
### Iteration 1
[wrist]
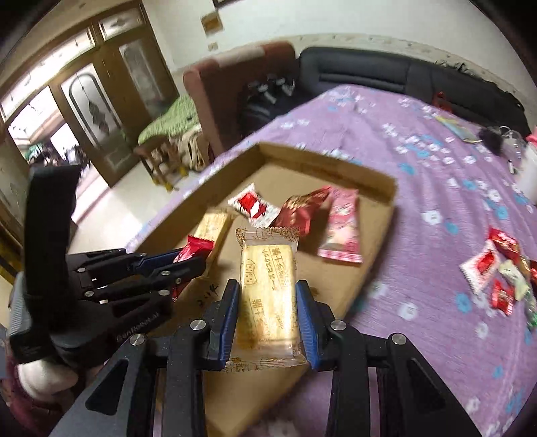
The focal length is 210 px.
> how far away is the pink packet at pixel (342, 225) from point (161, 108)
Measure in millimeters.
~3321 mm
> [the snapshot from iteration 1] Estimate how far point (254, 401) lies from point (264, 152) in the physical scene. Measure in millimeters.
~304 mm
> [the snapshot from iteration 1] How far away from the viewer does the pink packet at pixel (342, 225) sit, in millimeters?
~190 mm

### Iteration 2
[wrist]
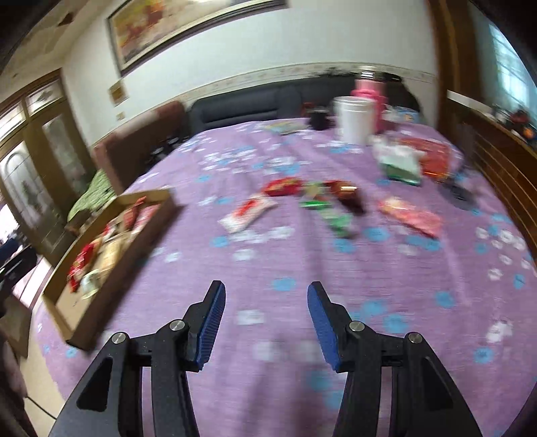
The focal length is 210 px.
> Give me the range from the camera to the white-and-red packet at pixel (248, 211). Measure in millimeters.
~287 mm
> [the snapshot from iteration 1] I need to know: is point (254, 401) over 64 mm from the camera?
yes

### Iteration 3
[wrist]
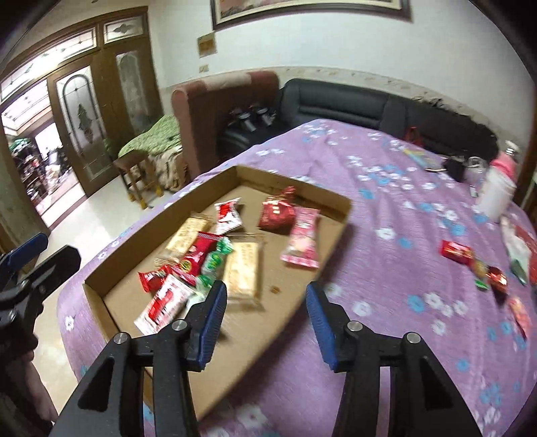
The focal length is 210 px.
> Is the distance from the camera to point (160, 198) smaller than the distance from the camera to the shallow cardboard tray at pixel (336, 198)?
no
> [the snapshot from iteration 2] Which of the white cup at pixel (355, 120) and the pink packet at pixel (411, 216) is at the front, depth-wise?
the pink packet
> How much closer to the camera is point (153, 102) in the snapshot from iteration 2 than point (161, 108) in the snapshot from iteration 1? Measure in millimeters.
752 mm
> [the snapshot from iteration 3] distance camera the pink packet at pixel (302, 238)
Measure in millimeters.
~233 mm
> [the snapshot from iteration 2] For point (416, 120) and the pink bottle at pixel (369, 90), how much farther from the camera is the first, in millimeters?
~412 mm
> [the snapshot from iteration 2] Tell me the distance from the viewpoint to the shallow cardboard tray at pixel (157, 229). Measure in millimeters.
~303 mm
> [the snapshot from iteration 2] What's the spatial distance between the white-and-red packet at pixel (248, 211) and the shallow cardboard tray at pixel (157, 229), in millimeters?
~155 mm
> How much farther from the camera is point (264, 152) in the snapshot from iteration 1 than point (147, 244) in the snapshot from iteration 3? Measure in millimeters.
44 mm
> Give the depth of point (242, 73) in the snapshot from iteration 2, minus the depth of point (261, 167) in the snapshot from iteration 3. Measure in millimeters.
970 mm
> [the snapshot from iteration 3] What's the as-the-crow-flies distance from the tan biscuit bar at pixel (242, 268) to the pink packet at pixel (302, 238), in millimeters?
~75 mm
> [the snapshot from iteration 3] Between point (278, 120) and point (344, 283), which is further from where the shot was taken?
point (278, 120)
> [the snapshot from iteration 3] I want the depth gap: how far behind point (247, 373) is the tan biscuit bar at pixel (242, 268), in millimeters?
~65 mm
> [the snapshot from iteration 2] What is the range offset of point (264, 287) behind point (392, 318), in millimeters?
~57 mm
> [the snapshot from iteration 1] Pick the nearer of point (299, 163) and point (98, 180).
point (299, 163)
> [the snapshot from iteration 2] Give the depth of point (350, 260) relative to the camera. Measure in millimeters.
~206 mm
